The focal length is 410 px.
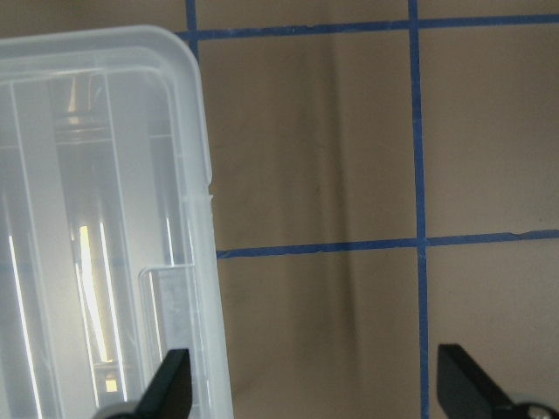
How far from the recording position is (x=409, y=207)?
1.481ft

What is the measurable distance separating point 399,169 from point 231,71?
21.1cm

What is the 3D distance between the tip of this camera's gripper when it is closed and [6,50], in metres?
0.29

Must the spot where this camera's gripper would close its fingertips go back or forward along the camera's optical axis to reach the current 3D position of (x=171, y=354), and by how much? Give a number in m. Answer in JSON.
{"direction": "back", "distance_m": 0.021}

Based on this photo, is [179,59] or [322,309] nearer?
[179,59]

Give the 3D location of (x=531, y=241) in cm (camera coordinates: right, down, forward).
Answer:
(28.3, 3.6, 45.9)

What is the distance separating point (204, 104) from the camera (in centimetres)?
43.6

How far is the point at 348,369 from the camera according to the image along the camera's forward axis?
1.534 feet

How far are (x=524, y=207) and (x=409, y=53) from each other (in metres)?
0.21

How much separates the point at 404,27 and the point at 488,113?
0.13m

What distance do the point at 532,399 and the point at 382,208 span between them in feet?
0.96

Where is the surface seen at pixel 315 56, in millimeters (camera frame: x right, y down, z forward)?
(37, -163, 433)

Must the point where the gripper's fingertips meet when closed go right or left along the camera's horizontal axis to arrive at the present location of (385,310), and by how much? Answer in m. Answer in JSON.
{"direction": "right", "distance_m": 0.107}

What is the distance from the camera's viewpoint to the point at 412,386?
471 millimetres

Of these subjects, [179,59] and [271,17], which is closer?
[179,59]

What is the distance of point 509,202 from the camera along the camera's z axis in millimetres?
454

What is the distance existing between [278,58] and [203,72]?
0.264ft

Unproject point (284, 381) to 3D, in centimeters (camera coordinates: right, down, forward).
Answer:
(0.3, 19.8, 46.7)

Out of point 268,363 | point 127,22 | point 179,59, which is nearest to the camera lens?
point 179,59

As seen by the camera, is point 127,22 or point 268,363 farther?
point 268,363

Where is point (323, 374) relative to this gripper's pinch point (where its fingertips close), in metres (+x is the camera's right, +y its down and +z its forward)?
(0.037, 0.133, 0.307)

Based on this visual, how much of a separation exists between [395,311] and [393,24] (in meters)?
0.32

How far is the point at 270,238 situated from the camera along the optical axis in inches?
17.73

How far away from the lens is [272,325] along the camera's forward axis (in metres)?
0.46

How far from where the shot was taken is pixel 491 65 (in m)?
0.44

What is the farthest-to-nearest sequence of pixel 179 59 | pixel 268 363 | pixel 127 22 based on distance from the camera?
pixel 268 363 → pixel 127 22 → pixel 179 59

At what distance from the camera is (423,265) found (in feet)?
1.50
